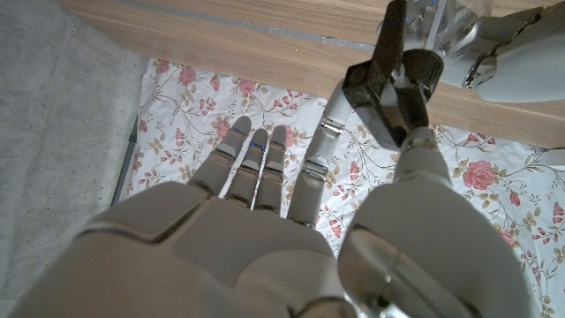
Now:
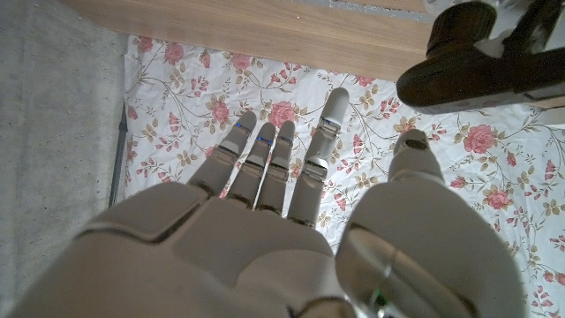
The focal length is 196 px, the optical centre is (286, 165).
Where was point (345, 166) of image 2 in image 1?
[342, 192]
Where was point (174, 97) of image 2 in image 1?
[183, 114]
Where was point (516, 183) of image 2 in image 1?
[521, 224]
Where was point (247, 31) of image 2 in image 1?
[252, 60]
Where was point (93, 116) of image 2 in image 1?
[107, 126]
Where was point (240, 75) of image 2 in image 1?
[245, 99]
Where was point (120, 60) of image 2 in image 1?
[139, 79]
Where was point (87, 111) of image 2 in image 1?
[103, 122]
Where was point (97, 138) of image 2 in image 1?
[108, 147]
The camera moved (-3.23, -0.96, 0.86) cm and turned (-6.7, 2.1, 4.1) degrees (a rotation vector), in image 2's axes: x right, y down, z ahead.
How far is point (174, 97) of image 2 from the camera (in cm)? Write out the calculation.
Match in image 1: (183, 114)
Lens distortion: small
Without the rotation = (183, 114) rotated by (6.7, -2.1, -4.1) degrees = (165, 96)
Shift in x = 165 - 174 = -9 px, too small to triangulate
Estimated depth ≈ 61.6 cm
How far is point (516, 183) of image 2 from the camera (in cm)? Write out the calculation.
Match in image 1: (521, 224)
Lens distortion: small
Without the rotation = (521, 224) rotated by (6.7, -2.1, -4.1) degrees = (502, 182)
Shift in x = 502 - 516 = -14 px
Pixels from centre = 502 - 286 = 216 px
Depth = (focal length * move right - pixels from centre * move ahead) / shift = (196 * (-3.23) - 216 * 0.86) / (-14) = (-633.08 - 185.76) / (-14) = -818.84 / (-14) = 58.5 cm
